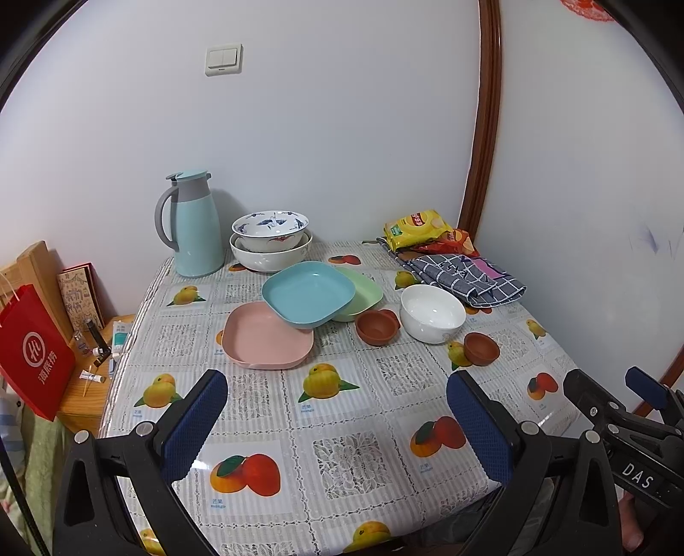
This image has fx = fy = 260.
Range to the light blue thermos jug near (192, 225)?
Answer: 0.485m
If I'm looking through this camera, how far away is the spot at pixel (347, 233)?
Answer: 0.767m
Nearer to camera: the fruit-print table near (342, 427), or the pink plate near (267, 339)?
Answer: the fruit-print table
